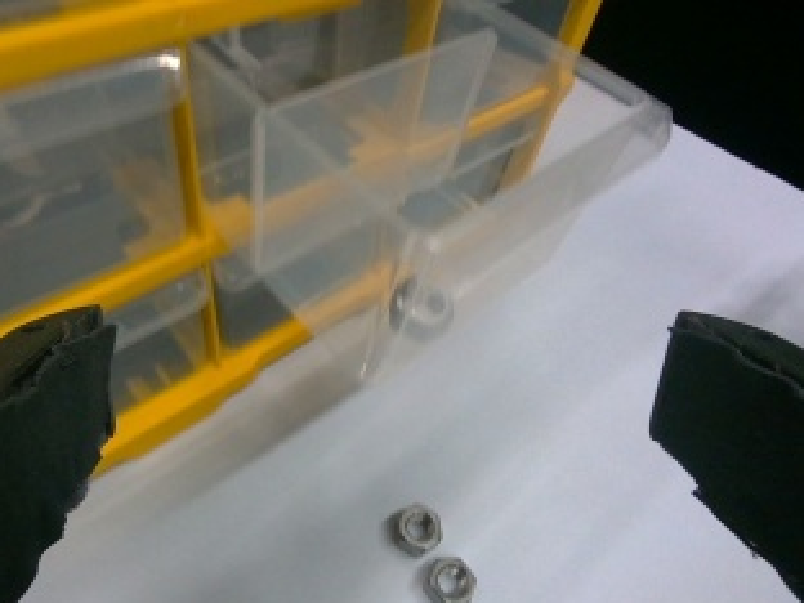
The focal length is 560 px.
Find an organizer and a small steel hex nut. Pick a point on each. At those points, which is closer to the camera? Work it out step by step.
Organizer: at (282, 176), depth ≈ 17.0 cm
Small steel hex nut: at (449, 583), depth ≈ 26.9 cm
Depths: 17.0 < 26.9
Answer: organizer
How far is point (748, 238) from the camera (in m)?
0.451
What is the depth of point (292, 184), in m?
0.167
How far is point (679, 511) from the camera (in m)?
0.303
